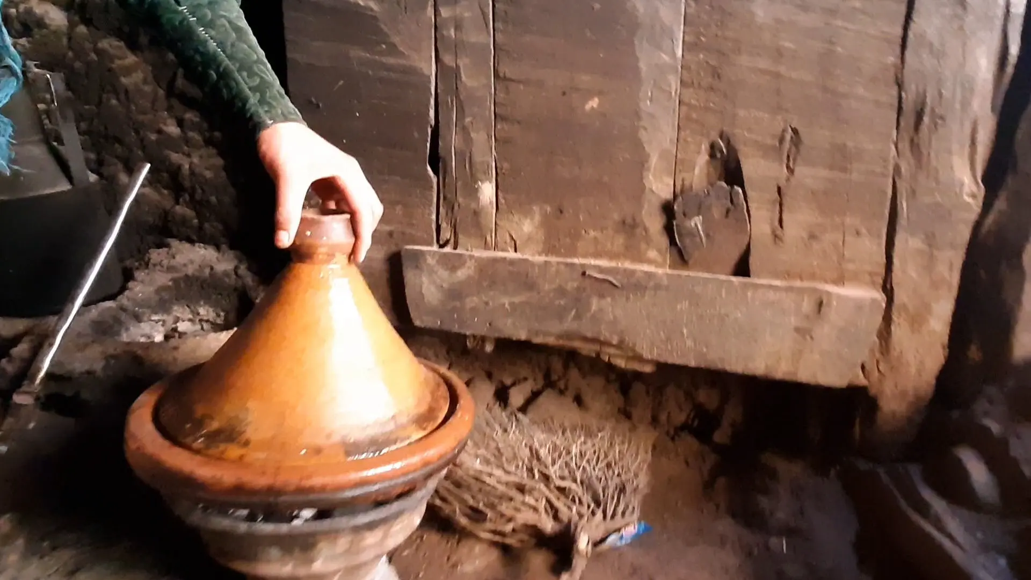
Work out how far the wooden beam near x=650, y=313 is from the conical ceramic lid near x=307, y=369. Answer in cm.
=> approx. 42.9 cm
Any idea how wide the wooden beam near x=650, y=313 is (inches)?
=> approx. 3.7 in
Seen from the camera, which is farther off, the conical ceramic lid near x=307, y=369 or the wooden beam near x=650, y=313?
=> the wooden beam
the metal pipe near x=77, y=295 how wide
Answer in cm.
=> approx. 1.2 cm
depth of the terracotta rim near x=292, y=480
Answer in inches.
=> approx. 31.2 in
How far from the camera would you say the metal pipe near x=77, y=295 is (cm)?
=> approx. 115.5 cm
